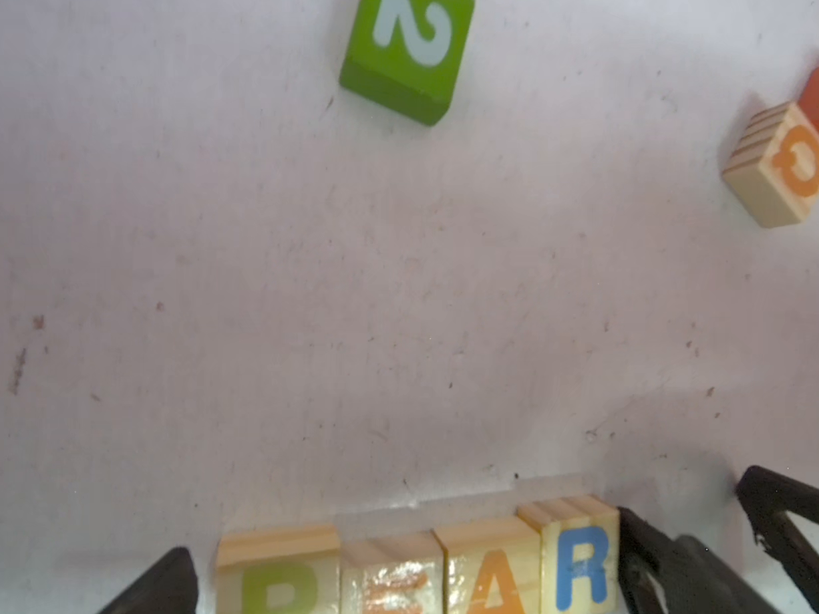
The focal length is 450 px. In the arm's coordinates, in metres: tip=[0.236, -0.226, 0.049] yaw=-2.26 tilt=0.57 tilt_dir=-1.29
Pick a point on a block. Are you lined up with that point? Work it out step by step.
Block: pixel (274, 568)
Where the gripper would land: (367, 505)
Error right in the image ≈ -0.028 m
Error up in the image ≈ -0.006 m
Image right, in the arm's axes = (cos(yaw), sin(yaw)) = (cos(-2.26), sin(-2.26)) = (-0.636, -0.772)
Image up, in the arm's axes = (-sin(yaw), cos(yaw)) = (0.772, -0.636)
Move = error right × image right + error up × image up = -0.028 × (-0.636, -0.772) + (-0.006) × (0.772, -0.636) = (0.013, 0.025) m
Target = tip + move = (0.236, -0.226) + (0.013, 0.025) = (0.249, -0.201) m
Distance to move = √(0.013² + 0.025²) = 0.028 m
Lined up (within 0.02 m)? 0.028 ≥ 0.02, so no
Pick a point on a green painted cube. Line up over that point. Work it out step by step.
Green painted cube: pixel (403, 61)
Where the gripper would land: (367, 505)
Error right in the image ≈ 0.006 m
Error up in the image ≈ 0.112 m
Image right, in the arm's axes = (cos(yaw), sin(yaw)) = (cos(-2.26), sin(-2.26)) = (-0.636, -0.772)
Image up, in the arm's axes = (-sin(yaw), cos(yaw)) = (0.772, -0.636)
Move = error right × image right + error up × image up = 0.006 × (-0.636, -0.772) + 0.112 × (0.772, -0.636) = (0.083, -0.076) m
Target = tip + move = (0.236, -0.226) + (0.083, -0.076) = (0.319, -0.302) m
Distance to move = √(0.083² + (-0.076)²) = 0.113 m
Already lined up (within 0.02 m)? 0.113 ≥ 0.02, so no
